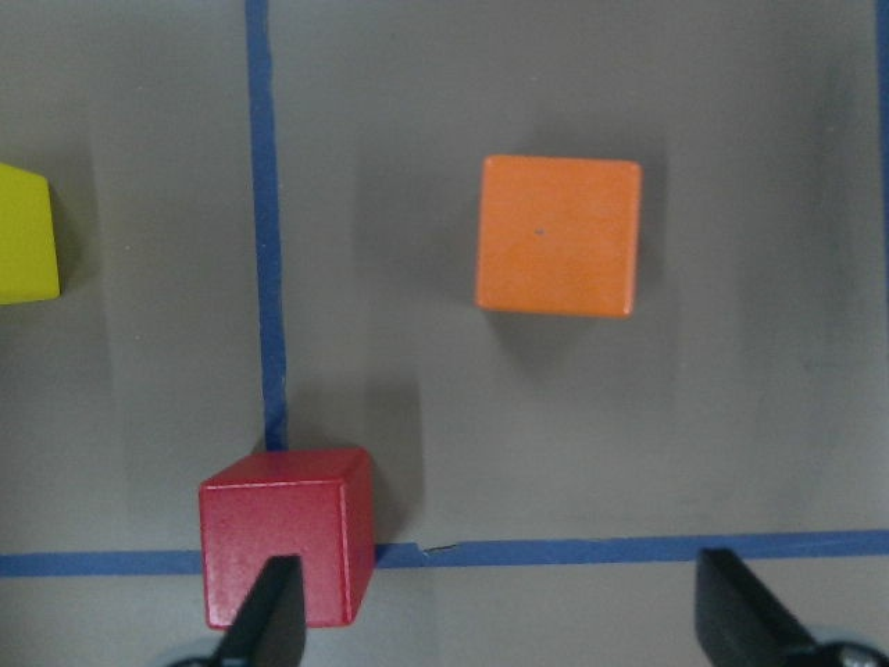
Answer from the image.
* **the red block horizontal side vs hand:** left
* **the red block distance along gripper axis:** 50 mm
